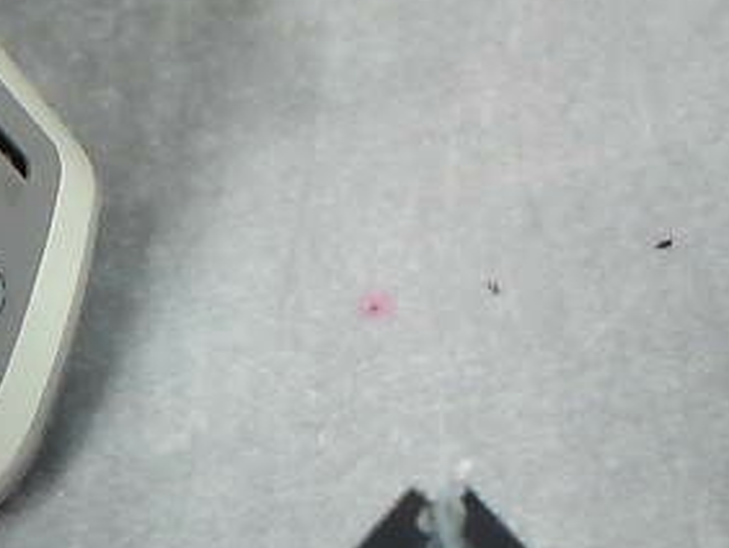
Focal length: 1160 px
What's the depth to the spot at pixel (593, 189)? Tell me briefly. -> 353 mm.
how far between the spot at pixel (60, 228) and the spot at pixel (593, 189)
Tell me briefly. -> ~159 mm
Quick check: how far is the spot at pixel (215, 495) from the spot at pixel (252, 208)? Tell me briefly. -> Just about 98 mm.
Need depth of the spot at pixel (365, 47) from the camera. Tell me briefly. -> It's roughly 408 mm from the lens.
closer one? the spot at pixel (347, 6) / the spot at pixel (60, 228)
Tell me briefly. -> the spot at pixel (60, 228)
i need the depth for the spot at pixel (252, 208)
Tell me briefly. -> Approximately 385 mm.
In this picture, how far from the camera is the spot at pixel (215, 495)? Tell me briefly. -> I'd say 336 mm.
